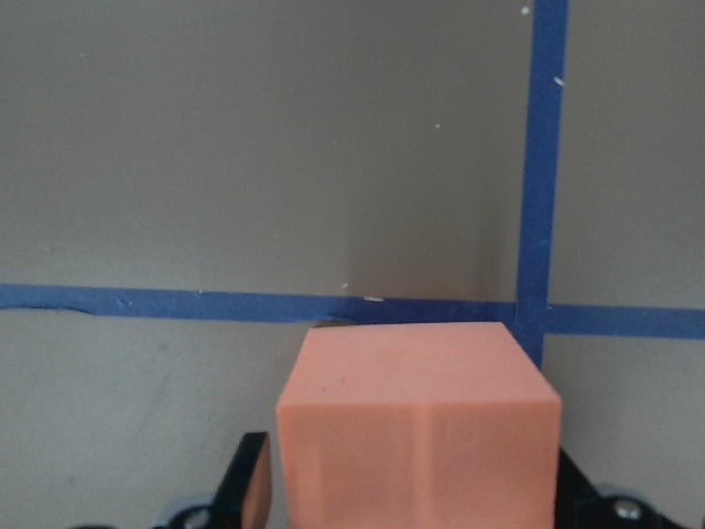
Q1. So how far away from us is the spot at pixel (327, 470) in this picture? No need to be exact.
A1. 11 cm.

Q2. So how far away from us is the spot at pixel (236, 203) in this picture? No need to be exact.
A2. 16 cm.

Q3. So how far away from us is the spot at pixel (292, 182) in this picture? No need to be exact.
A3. 16 cm.

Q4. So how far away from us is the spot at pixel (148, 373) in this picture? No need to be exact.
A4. 18 cm.

